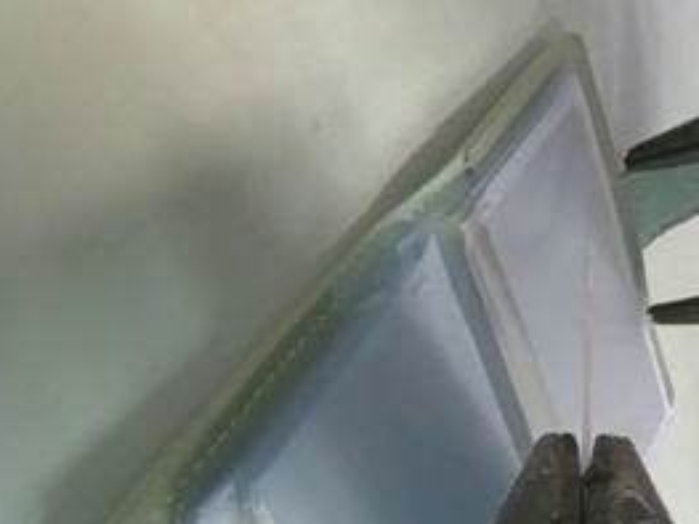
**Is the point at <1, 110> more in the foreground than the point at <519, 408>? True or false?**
True.

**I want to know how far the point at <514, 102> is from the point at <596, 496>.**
124 mm.

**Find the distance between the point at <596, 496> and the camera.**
115 mm.

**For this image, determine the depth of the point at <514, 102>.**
226 mm.

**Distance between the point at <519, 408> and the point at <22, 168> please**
106 mm.

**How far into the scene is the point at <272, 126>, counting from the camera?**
176 mm.

